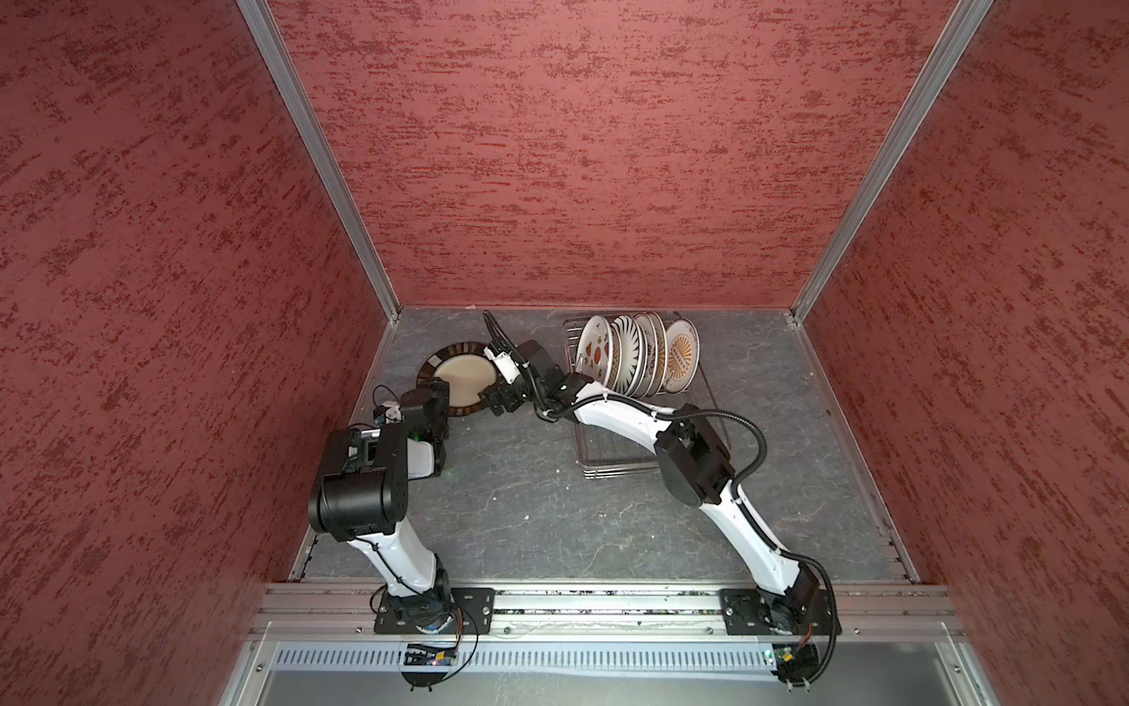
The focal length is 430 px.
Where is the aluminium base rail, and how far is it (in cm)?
(518, 613), 76.5 cm
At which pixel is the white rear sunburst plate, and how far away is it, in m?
(683, 348), 1.011 m
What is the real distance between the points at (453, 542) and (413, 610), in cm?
15.2
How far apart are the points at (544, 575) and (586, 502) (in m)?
0.160
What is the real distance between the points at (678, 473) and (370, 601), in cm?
59.8
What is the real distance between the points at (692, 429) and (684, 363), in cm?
36.5
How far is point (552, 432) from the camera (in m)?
0.994
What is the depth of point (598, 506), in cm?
88.1
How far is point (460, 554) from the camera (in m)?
0.815
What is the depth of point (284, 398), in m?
0.816
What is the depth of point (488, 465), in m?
0.937
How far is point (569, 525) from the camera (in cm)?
85.6
